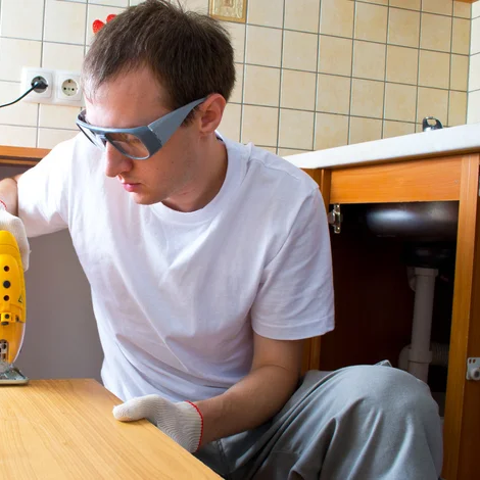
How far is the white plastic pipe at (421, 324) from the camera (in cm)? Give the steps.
Edges: (425, 267), (417, 377)
Physical span ≈ 28.7 cm
Apparent span = √((425 - 417)² + (377 - 267)²) = 110 px
Focal length ≈ 700 px
Depth = focal length · physical span / apparent span = 700 · 28.7 / 110 = 182.6 cm
